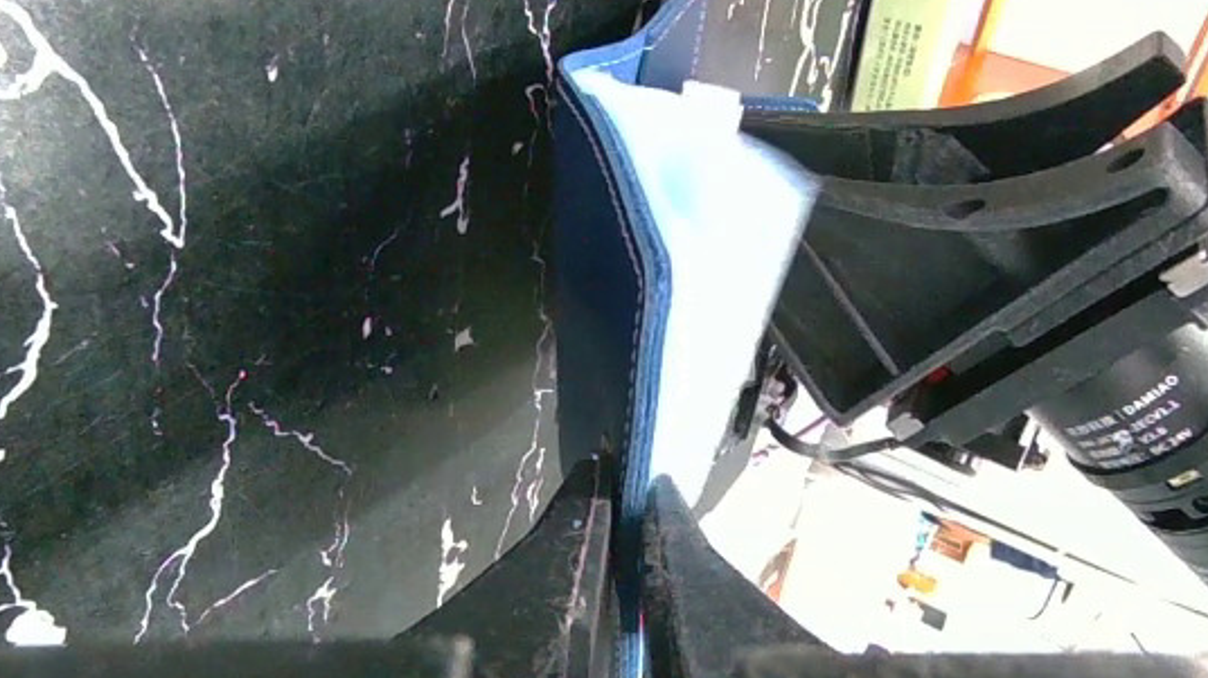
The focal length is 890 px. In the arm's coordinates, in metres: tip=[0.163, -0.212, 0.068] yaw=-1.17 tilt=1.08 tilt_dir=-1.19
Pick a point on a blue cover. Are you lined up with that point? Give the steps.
Blue cover: pixel (636, 206)
Where the gripper would land, going straight down: (367, 360)
Error right in the image ~ 0.014 m
Error up in the image ~ 0.046 m
Image right, in the arm's axes = (cos(yaw), sin(yaw)) = (cos(-1.17), sin(-1.17)) = (0.390, -0.921)
Image up, in the arm's axes = (-sin(yaw), cos(yaw)) = (0.921, 0.390)
Move = error right * image right + error up * image up = 0.014 * (0.390, -0.921) + 0.046 * (0.921, 0.390) = (0.048, 0.005) m
Target = tip + move = (0.163, -0.212) + (0.048, 0.005) = (0.211, -0.207) m
Distance to move = sqrt(0.048**2 + 0.005**2) = 0.048 m
Lined up (within 0.02 m)? 0.048 >= 0.02, so no
